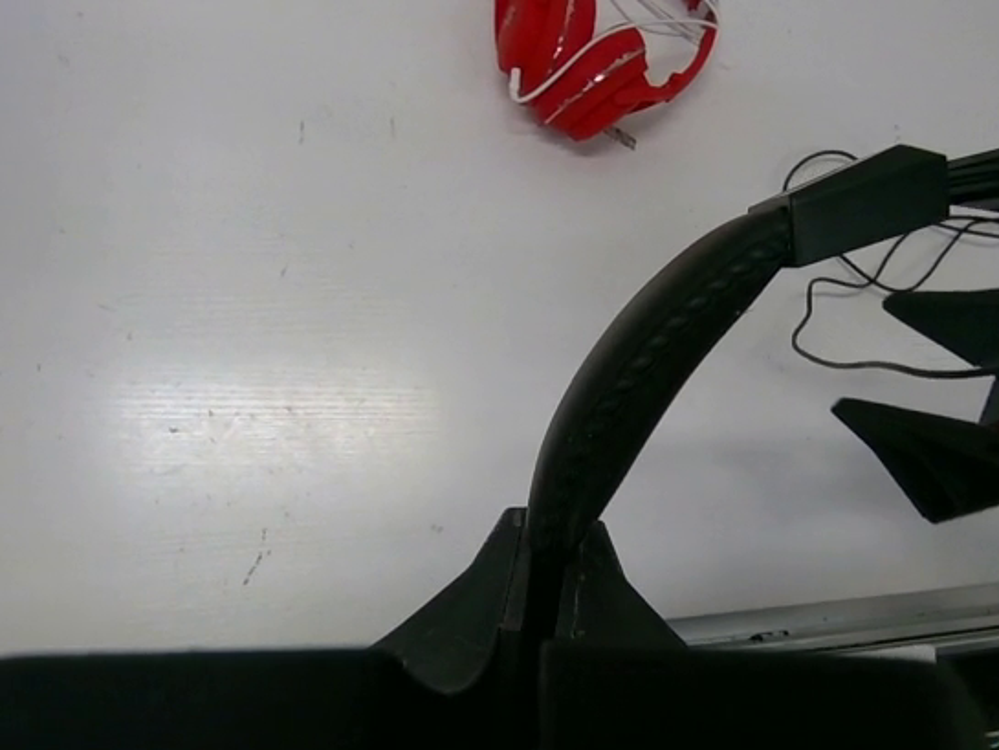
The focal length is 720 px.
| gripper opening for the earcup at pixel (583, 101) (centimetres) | 4.6 |
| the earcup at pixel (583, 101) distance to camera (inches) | 19.7 |
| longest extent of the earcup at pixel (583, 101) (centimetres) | 8.0 |
